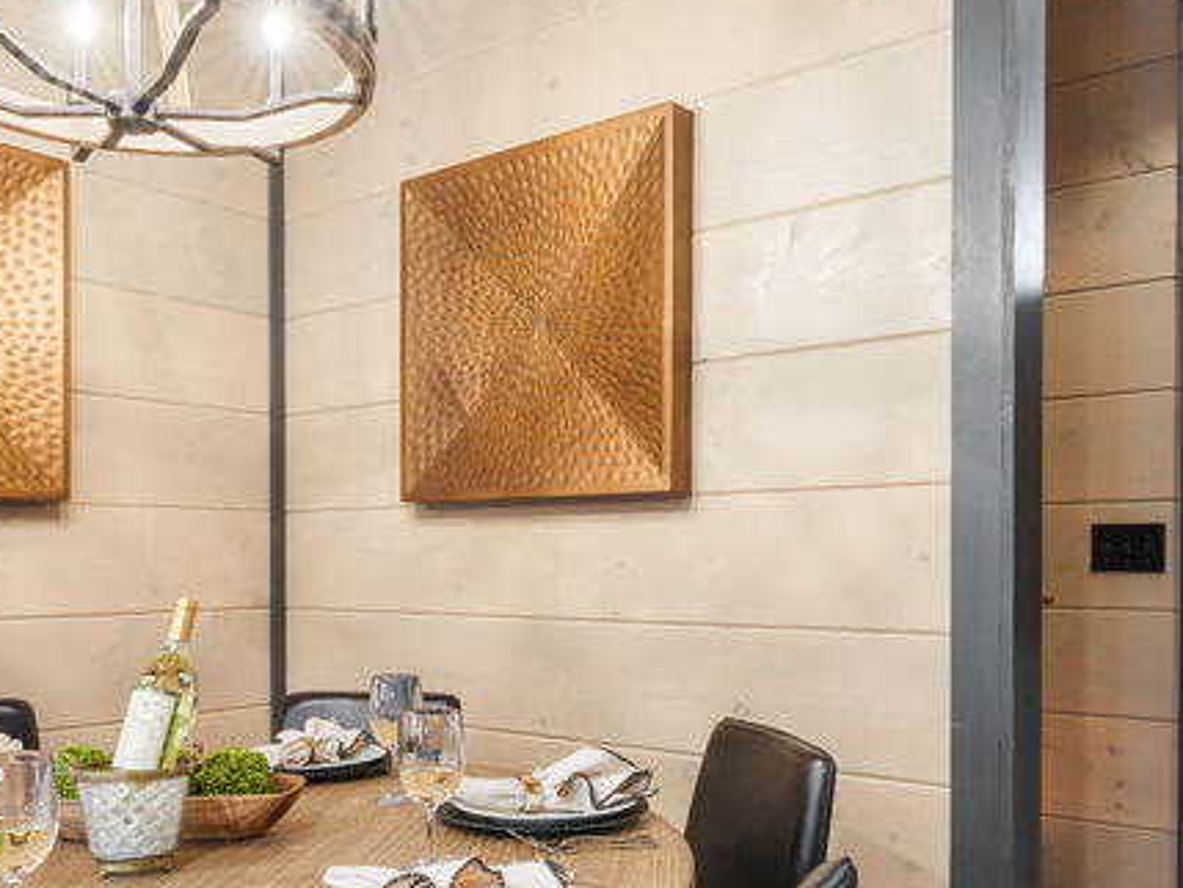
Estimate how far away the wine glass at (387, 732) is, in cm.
176.9
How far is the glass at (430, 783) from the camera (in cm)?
133.5
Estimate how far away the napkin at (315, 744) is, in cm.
197.0
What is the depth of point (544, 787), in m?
1.623
